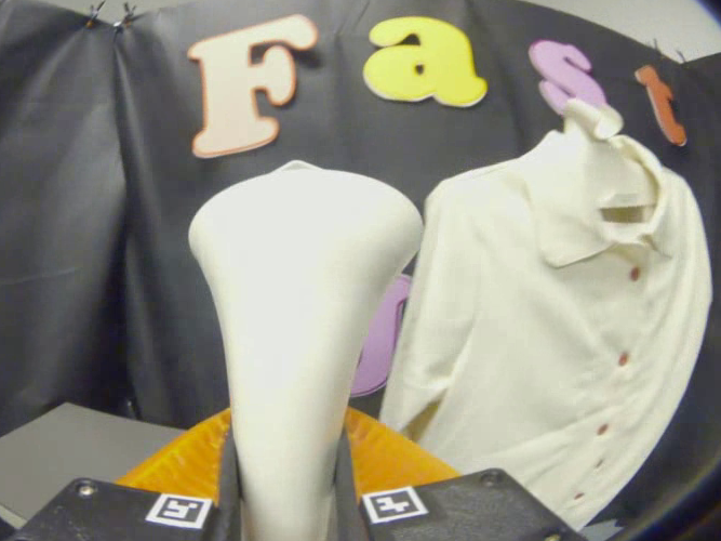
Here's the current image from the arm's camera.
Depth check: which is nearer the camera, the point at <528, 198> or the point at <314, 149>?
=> the point at <528, 198>
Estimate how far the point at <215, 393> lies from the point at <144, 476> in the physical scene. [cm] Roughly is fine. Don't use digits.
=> sixty-five centimetres
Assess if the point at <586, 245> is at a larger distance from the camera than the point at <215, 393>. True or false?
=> false
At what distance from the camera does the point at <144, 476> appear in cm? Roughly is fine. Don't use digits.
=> seven centimetres
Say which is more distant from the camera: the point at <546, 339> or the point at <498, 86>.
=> the point at <498, 86>
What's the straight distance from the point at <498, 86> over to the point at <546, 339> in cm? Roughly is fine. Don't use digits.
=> fifty-nine centimetres
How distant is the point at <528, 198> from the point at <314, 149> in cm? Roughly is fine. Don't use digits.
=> forty-three centimetres
